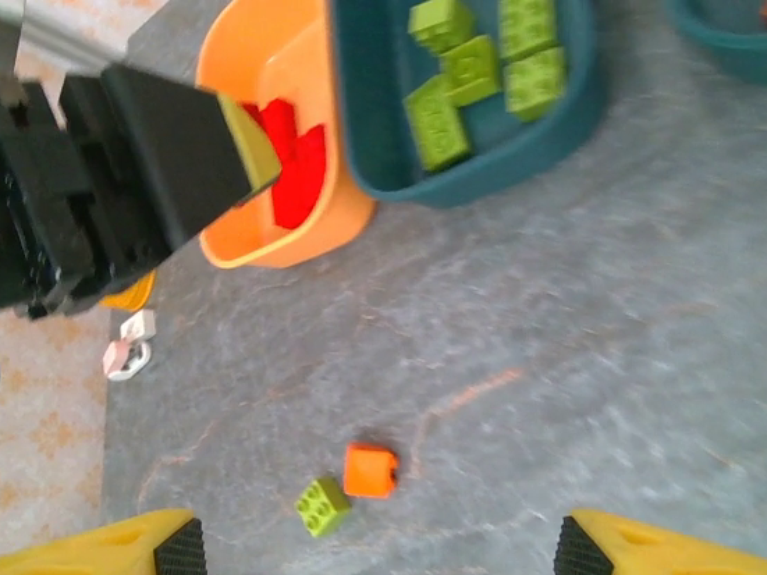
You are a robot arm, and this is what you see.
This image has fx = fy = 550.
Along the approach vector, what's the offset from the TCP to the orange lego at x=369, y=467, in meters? 0.233 m
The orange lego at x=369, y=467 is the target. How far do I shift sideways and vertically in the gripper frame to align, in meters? Left 0.006 m / down 0.181 m
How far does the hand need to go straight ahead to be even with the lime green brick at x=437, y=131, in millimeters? 333 mm
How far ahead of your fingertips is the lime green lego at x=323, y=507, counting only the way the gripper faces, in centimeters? 23.7 cm
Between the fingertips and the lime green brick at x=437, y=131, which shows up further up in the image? The lime green brick at x=437, y=131
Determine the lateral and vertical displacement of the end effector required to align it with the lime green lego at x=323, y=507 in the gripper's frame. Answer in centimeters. Left 4.0 cm / down 22.4 cm
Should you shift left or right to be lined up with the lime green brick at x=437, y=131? Right
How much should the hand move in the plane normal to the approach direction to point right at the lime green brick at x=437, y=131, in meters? Right 0.042 m / up 0.031 m
